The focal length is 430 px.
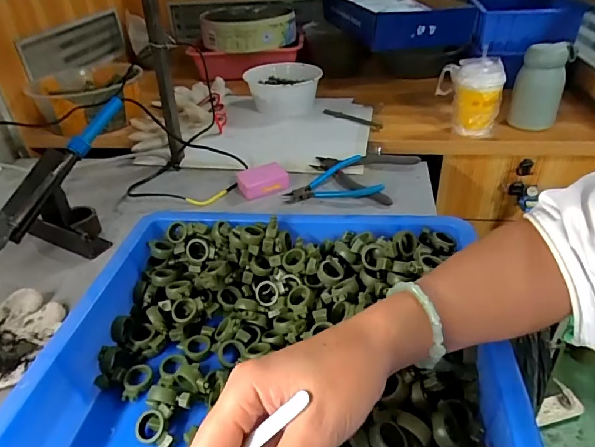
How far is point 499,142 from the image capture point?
774mm

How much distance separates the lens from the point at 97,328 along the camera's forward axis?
412 mm

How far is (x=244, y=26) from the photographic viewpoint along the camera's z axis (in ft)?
3.573

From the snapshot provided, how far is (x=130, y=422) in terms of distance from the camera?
1.212 ft

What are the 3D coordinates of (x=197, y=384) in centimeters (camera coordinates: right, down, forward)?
(-8.6, 13.8, 36.8)

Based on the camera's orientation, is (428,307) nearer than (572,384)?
Yes

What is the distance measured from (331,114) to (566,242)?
0.659 m

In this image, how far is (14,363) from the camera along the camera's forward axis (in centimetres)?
43.5

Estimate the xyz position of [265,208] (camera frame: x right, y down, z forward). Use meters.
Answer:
(-0.050, -0.023, 0.667)

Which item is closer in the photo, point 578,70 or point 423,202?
point 423,202

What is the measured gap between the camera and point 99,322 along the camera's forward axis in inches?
16.36

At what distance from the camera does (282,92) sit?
2.887 ft

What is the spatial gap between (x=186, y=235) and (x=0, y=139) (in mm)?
749

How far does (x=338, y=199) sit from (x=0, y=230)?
45.2 centimetres

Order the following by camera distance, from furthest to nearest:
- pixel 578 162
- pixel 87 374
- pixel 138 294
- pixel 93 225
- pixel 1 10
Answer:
1. pixel 1 10
2. pixel 578 162
3. pixel 93 225
4. pixel 138 294
5. pixel 87 374

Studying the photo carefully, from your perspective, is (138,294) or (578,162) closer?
(138,294)

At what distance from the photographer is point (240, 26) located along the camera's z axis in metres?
1.087

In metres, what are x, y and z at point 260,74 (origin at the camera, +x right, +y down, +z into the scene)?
(-0.083, -0.338, 0.971)

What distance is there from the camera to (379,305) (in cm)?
27.8

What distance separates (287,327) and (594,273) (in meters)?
0.252

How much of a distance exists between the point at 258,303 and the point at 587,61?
2.872 ft

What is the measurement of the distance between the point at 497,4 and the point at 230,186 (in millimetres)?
918

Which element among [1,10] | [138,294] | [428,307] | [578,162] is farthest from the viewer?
[1,10]
